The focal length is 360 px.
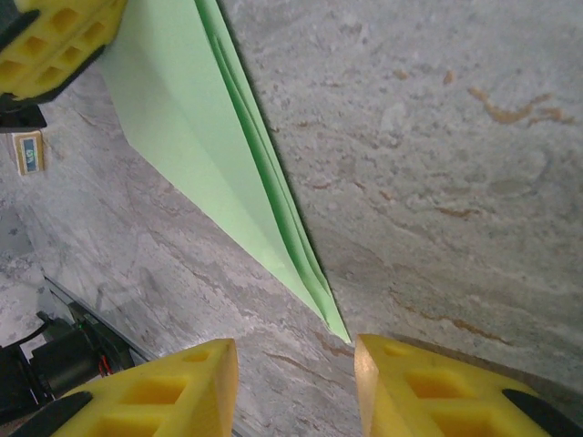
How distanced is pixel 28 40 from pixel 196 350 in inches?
4.24

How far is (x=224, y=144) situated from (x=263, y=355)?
92mm

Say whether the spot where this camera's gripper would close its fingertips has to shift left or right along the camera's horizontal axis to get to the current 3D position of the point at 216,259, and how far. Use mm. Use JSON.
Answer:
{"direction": "left", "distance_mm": 34}

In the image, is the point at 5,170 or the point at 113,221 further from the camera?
the point at 5,170

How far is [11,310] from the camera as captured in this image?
0.608 meters

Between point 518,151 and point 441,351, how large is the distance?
0.171 ft

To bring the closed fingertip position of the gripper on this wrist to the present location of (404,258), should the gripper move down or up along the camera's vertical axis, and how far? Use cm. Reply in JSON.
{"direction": "up", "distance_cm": 2.6}

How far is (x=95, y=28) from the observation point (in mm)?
127

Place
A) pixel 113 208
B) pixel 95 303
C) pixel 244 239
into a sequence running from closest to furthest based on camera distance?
pixel 244 239 < pixel 113 208 < pixel 95 303

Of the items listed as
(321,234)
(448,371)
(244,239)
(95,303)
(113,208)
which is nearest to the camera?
(448,371)

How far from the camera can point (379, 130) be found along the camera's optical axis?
78mm

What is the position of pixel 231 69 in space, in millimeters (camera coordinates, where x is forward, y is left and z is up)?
(102, 18, 43)

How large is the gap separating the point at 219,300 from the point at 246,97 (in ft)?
0.324

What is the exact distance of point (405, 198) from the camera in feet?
0.260

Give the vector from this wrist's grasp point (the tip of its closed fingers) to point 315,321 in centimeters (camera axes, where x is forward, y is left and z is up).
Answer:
(2.6, -0.7, 0.1)

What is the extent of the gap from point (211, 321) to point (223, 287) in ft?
0.110

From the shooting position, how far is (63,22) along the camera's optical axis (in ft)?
0.367

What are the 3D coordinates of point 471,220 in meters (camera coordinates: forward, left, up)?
(0.071, -0.036, 0.000)

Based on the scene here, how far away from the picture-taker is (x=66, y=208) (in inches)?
12.64

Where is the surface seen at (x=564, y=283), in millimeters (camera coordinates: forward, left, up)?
(63, -49, -12)

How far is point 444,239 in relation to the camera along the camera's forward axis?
0.250 ft

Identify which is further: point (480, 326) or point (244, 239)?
point (244, 239)

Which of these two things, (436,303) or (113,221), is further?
(113,221)

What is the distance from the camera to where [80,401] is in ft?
0.202

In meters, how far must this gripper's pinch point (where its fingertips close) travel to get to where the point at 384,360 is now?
0.026

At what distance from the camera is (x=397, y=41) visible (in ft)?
0.223

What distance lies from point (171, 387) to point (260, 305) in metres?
0.070
